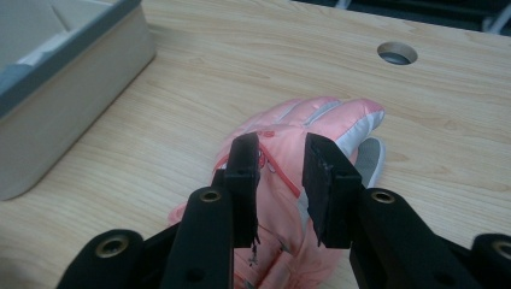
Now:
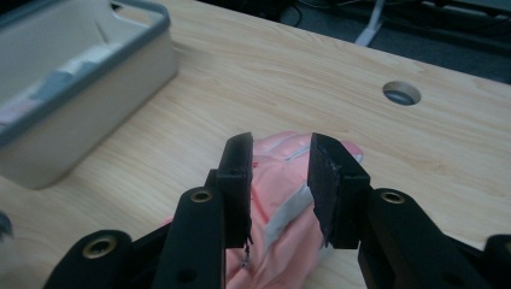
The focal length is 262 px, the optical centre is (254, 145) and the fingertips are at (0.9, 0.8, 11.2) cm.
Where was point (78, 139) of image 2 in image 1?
[51, 136]
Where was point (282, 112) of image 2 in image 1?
[277, 85]
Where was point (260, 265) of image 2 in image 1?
[301, 244]
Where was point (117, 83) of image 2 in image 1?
[89, 68]
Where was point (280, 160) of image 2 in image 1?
[298, 126]
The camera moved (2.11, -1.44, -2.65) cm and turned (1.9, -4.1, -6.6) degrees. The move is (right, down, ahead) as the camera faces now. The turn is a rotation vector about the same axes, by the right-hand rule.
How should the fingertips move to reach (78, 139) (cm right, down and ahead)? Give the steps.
Match in image 1: (51, 136)
Lens distortion: small
Without the rotation = (51, 136) rotated by (-1.9, 4.1, 6.6) degrees = (82, 124)
Parallax in y = 124 - 139 = -15 px
Pixels from centre = 124 - 145 = -21 px
Depth = (focal length * move down - pixels from centre * move ahead) / parallax = (262 * (-1.44) - (-21) * (-2.65)) / (-15) = (-377.28 - 55.65) / (-15) = -432.93 / (-15) = 28.9 cm
Right of the camera = (x - centre x) * depth / focal length = (78 - 254) * 28.9 / 262 = -19.4 cm
Down from the camera = (y - centre y) * depth / focal length = (139 - 145) * 28.9 / 262 = -0.7 cm
Offset = (right, down, depth) - fingertips = (-19.4, -0.7, 28.9) - (0.9, 0.8, 11.2) = (-20.3, -1.5, 17.7) cm
Between the fingers? no
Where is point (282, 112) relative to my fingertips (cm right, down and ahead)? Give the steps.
Match in image 1: (277, 85)
Lens distortion: small
Without the rotation = (277, 85) rotated by (-1.9, 4.1, 6.6) degrees = (302, 98)
Parallax in x = 302 - 282 = 20 px
Pixels from centre = 302 - 254 = 48 px
Depth = (focal length * move right - pixels from centre * move ahead) / parallax = (262 * 2.11 - 48 * (-2.65)) / 20 = (552.82 - (-127.2)) / 20 = 680.02 / 20 = 34.0 cm
Right of the camera = (x - centre x) * depth / focal length = (282 - 254) * 34.0 / 262 = 3.6 cm
Down from the camera = (y - centre y) * depth / focal length = (112 - 145) * 34.0 / 262 = -4.3 cm
Offset = (right, down, depth) - fingertips = (3.6, -4.3, 34.0) - (0.9, 0.8, 11.2) = (2.7, -5.1, 22.8) cm
Between the fingers? no
